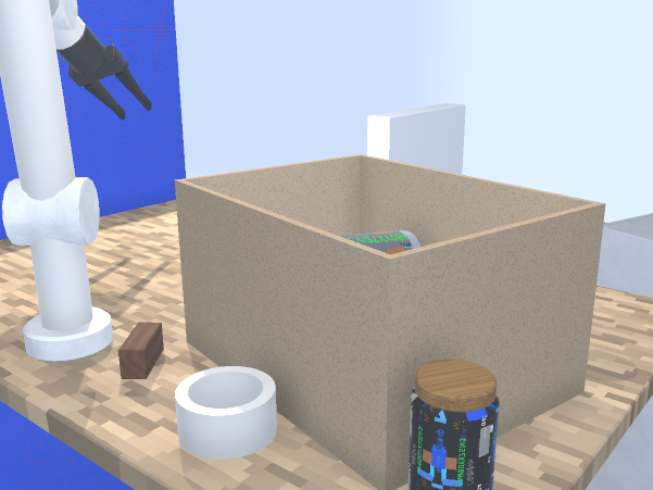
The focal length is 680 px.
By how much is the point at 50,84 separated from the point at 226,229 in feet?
0.864

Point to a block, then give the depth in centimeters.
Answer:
[140, 351], 80.0 centimeters

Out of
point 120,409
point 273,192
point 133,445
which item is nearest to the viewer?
point 133,445

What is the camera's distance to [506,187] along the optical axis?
2.624 feet

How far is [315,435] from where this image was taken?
68.3 cm

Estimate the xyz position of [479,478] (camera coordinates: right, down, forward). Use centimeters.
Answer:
(12.5, 19.0, 55.5)

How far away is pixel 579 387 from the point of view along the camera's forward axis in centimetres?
76.7

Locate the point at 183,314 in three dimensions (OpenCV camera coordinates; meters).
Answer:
(-0.211, 0.102, 1.001)

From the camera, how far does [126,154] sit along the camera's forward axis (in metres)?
1.575

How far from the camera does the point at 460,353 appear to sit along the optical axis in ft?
2.042

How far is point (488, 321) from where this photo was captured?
63.7cm

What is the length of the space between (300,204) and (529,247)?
393 mm

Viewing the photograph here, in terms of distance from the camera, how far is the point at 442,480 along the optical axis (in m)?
0.553

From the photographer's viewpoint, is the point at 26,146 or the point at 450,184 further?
the point at 450,184

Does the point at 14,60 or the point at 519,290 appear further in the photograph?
the point at 14,60

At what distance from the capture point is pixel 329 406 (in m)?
0.652

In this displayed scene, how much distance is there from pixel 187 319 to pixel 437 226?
0.352m

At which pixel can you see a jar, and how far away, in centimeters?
(452,435), 53.9 centimeters

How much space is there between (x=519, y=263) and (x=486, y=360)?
0.097 metres
